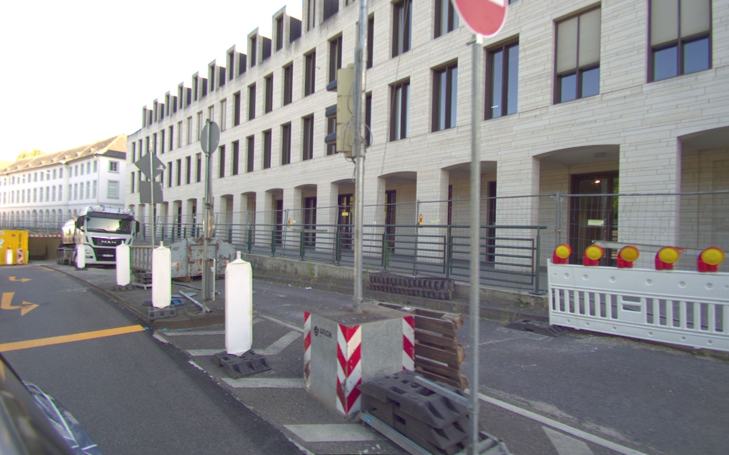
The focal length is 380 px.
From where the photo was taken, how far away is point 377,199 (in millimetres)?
17523

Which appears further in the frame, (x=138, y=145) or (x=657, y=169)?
(x=138, y=145)

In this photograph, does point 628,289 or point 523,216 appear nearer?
point 628,289

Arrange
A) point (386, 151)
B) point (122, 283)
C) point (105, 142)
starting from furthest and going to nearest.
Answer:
point (105, 142) > point (386, 151) > point (122, 283)

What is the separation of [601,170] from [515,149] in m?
3.35

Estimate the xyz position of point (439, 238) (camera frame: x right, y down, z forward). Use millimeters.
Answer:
(3125, 477, 14754)

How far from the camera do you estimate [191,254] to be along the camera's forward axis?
13364 millimetres

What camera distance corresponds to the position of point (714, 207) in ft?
35.6

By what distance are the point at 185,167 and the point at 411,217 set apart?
26.2m

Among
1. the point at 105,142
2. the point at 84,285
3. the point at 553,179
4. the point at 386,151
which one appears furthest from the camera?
the point at 105,142

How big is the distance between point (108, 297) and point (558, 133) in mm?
13306

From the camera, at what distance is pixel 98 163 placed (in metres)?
57.2

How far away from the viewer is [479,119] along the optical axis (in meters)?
2.36

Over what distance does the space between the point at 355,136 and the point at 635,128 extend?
9.81 m

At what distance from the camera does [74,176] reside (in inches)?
2524

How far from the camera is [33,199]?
244ft

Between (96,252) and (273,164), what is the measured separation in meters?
11.0

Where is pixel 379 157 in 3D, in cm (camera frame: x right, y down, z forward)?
(96, -305, 1740)

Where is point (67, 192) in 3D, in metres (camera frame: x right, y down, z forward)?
(-50.74, -5.67, 65.89)

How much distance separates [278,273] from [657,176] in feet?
38.1

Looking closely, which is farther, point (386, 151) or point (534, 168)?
point (386, 151)

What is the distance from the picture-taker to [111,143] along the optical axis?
6306 centimetres

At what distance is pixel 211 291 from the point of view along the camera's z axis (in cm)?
1069
